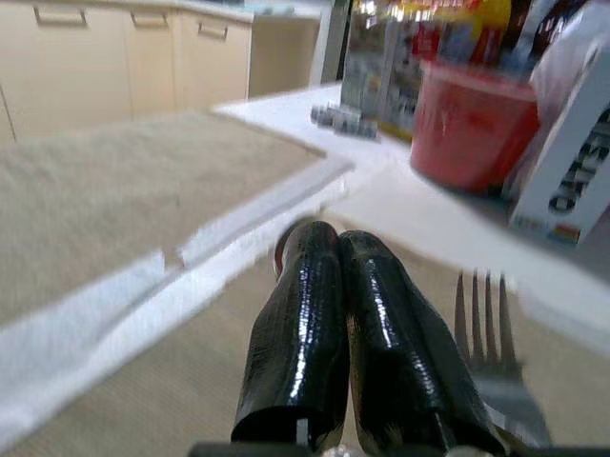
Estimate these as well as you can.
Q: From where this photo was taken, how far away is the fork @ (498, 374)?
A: Approx. 14.6 cm
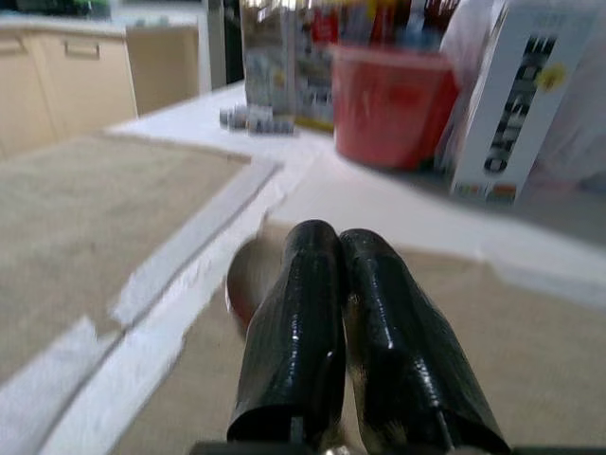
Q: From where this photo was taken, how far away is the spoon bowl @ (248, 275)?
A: Approx. 17.2 cm
